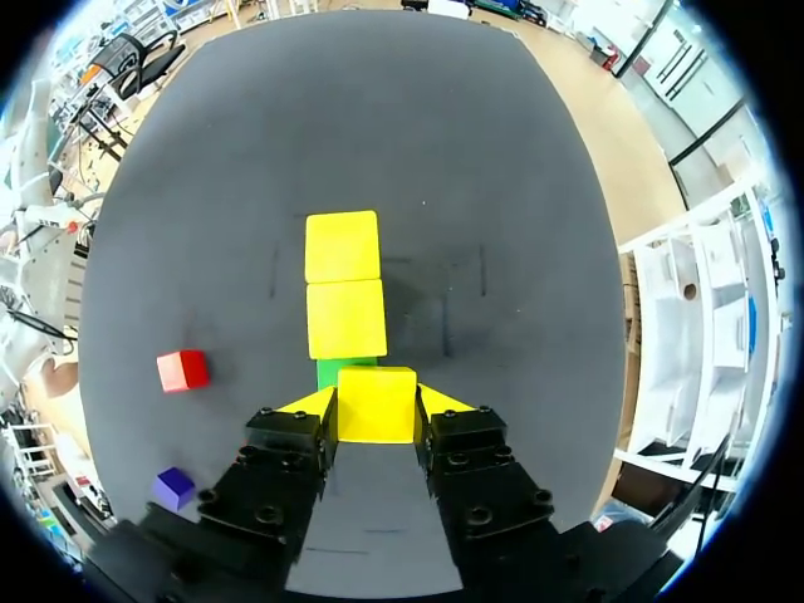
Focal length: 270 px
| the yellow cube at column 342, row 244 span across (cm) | 3 |
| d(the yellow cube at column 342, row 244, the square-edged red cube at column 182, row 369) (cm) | 16 |
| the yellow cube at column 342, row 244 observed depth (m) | 0.11 |
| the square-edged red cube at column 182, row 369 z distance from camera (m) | 0.15 |
